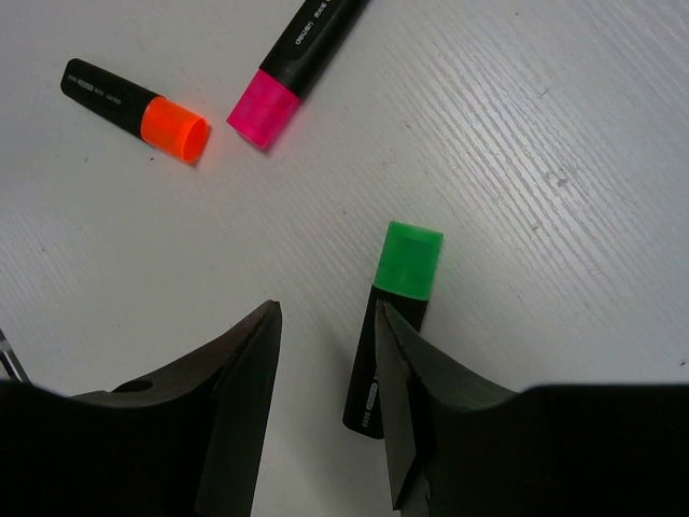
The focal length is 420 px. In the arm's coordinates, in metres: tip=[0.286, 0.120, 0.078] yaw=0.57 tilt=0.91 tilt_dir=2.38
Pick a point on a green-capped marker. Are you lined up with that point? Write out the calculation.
Green-capped marker: pixel (406, 260)
Going straight down, the gripper lands at: (370, 296)
Gap right in the image ≈ 0.020 m
Gap up in the image ≈ 0.018 m
Image right, in the arm's axes = (cos(yaw), sin(yaw)) = (cos(0.57), sin(0.57)) = (0.842, 0.540)
Image up, in the arm's axes = (-sin(yaw), cos(yaw)) = (-0.540, 0.842)
Move = gap right * image right + gap up * image up = 0.020 * (0.842, 0.540) + 0.018 * (-0.540, 0.842) = (0.007, 0.026) m
New position = tip + move = (0.286, 0.120) + (0.007, 0.026) = (0.293, 0.146) m
Distance to move = sqrt(0.007^2 + 0.026^2) = 0.027 m
Lined up (within 0.02 m)? 0.027 >= 0.02, so no
